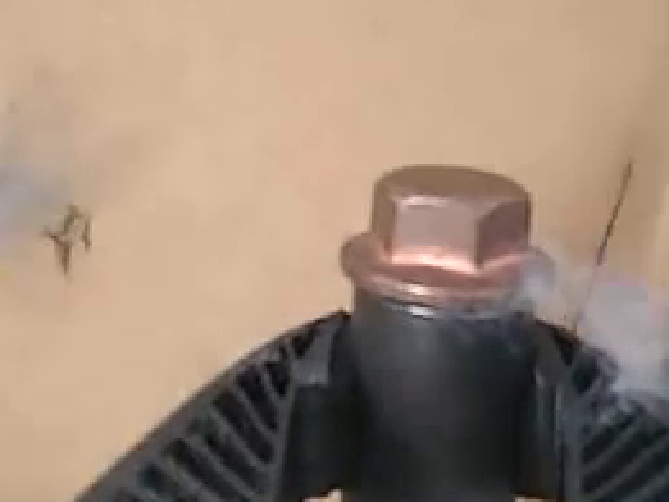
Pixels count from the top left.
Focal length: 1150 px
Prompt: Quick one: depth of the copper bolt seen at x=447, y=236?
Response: 4.5 inches

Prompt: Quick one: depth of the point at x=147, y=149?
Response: 9.5 inches

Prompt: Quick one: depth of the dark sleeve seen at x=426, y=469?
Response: 4.7 inches

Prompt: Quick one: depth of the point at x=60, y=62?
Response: 9.7 inches

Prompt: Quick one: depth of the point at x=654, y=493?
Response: 3.9 inches

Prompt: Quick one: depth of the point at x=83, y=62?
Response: 9.7 inches

